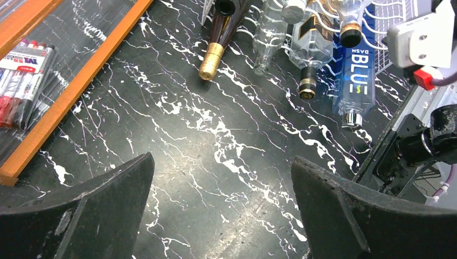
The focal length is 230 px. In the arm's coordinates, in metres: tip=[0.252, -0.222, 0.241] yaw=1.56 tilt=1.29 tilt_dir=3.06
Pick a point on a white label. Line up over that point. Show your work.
White label: pixel (18, 61)
Spot straight below the gripper: (185, 199)
Error right in the image ≈ -0.257 m
Error up in the image ≈ 0.180 m
Image right, in the arm's axes = (cos(yaw), sin(yaw)) = (cos(1.56), sin(1.56)) = (0.011, 1.000)
Image up, in the arm's axes = (-sin(yaw), cos(yaw)) = (-1.000, 0.011)
Move = error right * image right + error up * image up = -0.257 * (0.011, 1.000) + 0.180 * (-1.000, 0.011) = (-0.183, -0.255) m
New position = tip + move = (0.252, -0.222) + (-0.183, -0.255) = (0.069, -0.477) m
Distance to move = sqrt((-0.183)^2 + (-0.255)^2) = 0.314 m
Lined up already (within 0.02 m)? 0.314 >= 0.02, so no
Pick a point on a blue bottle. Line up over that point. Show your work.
Blue bottle: pixel (354, 82)
Spot straight below the gripper: (185, 199)
Error right in the image ≈ 0.290 m
Error up in the image ≈ 0.211 m
Image right, in the arm's axes = (cos(yaw), sin(yaw)) = (cos(1.56), sin(1.56)) = (0.011, 1.000)
Image up, in the arm's axes = (-sin(yaw), cos(yaw)) = (-1.000, 0.011)
Move = error right * image right + error up * image up = 0.290 * (0.011, 1.000) + 0.211 * (-1.000, 0.011) = (-0.208, 0.292) m
New position = tip + move = (0.252, -0.222) + (-0.208, 0.292) = (0.044, 0.070) m
Distance to move = sqrt((-0.208)^2 + 0.292^2) = 0.359 m
Lined up already (within 0.02 m)? 0.359 >= 0.02, so no
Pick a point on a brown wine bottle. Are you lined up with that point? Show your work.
Brown wine bottle: pixel (208, 66)
Spot straight below the gripper: (185, 199)
Error right in the image ≈ 0.020 m
Error up in the image ≈ 0.212 m
Image right, in the arm's axes = (cos(yaw), sin(yaw)) = (cos(1.56), sin(1.56)) = (0.011, 1.000)
Image up, in the arm's axes = (-sin(yaw), cos(yaw)) = (-1.000, 0.011)
Move = error right * image right + error up * image up = 0.020 * (0.011, 1.000) + 0.212 * (-1.000, 0.011) = (-0.212, 0.022) m
New position = tip + move = (0.252, -0.222) + (-0.212, 0.022) = (0.040, -0.200) m
Distance to move = sqrt((-0.212)^2 + 0.022^2) = 0.213 m
Lined up (within 0.02 m)? 0.213 >= 0.02, so no
